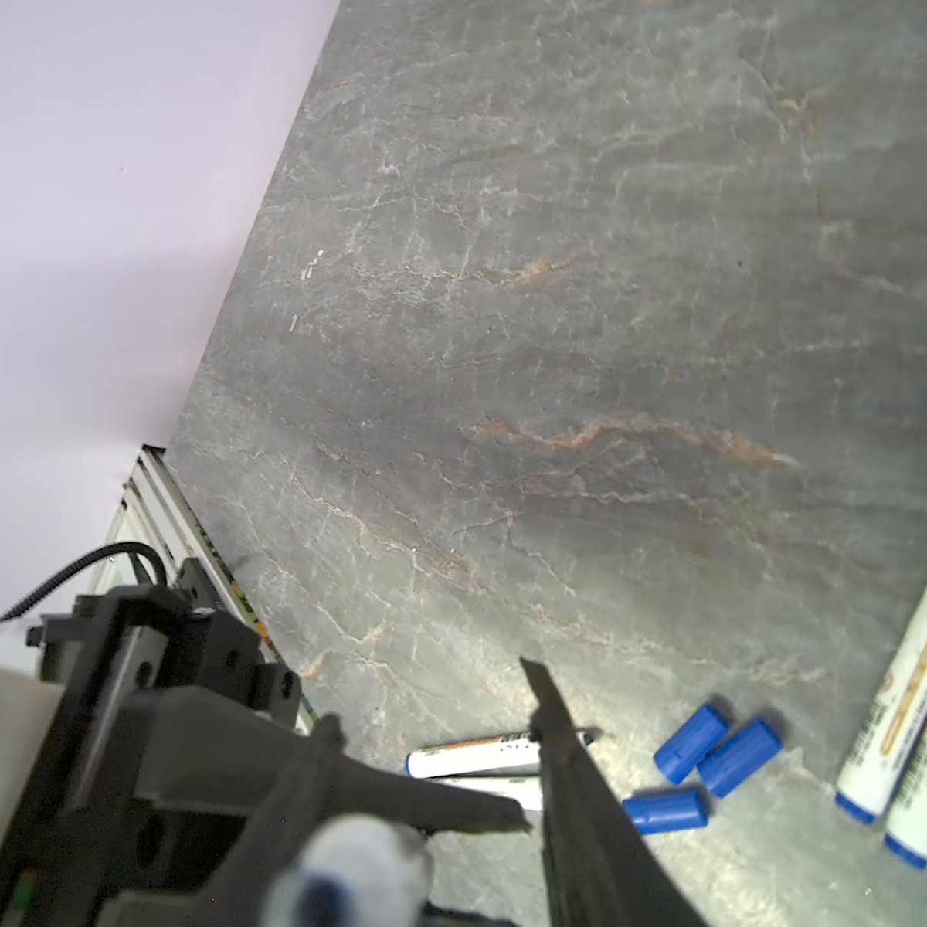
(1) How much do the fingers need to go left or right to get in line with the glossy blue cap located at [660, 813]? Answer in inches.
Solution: right by 3.9
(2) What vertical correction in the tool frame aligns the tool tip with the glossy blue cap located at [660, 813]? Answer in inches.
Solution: down by 5.9
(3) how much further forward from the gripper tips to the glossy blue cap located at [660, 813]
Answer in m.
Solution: 0.073
